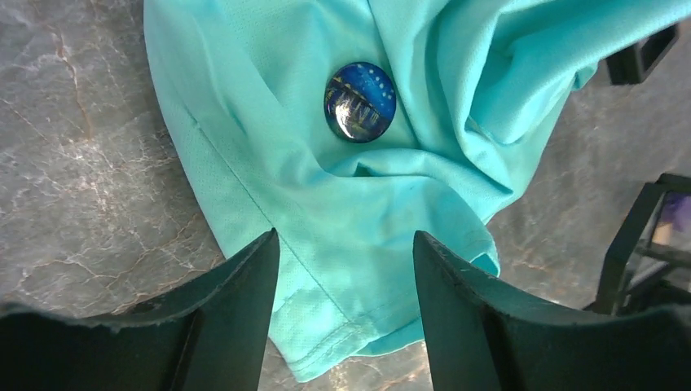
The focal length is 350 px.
Prompt: Q: distance between pixel <410, 173> and pixel <257, 123>? Use millimetres.
Response: 84

Prompt: Give me the depth of pixel <410, 173>. Use millimetres.
Response: 188

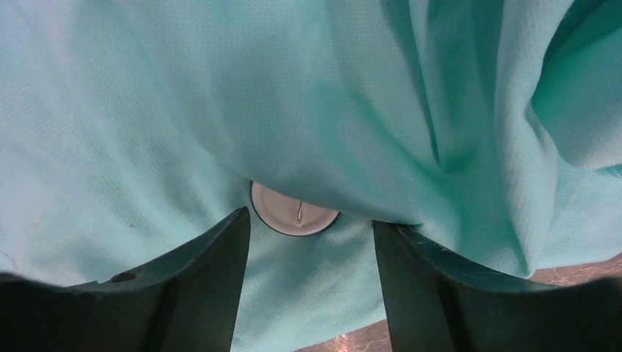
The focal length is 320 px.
Prompt: Q: distance between pixel <149, 220> and pixel <41, 31>? Use millimetres.
Response: 89

Prompt: Give me the depth of pixel <256, 222>. Use millimetres.
Response: 150

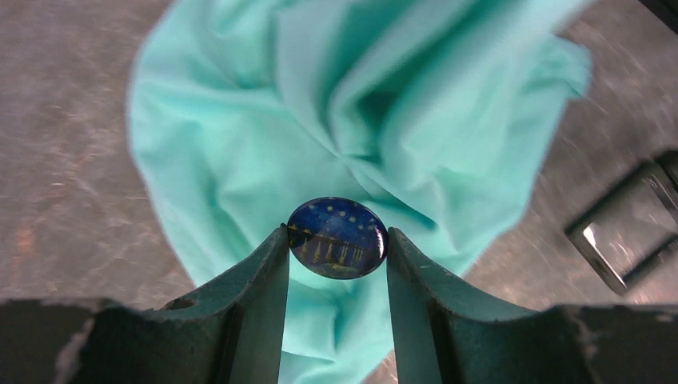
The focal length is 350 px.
Prompt: Q: distance between pixel <384, 296> and pixel <167, 162>? Use millimetres.
Response: 165

Prompt: Give me the depth of pixel <320, 241>. Use millimetres.
Response: 146

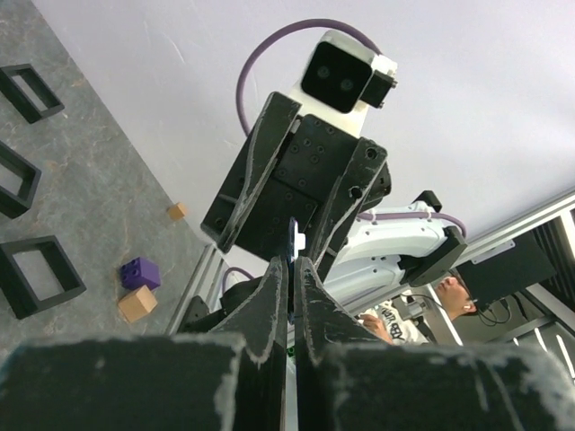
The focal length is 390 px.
Prompt: Q: distance between pixel <566, 92> and pixel <513, 323>? Use millimetres.
Response: 4145

Prompt: Give me the depth of pixel <69, 238>. Use millimetres.
Response: 467

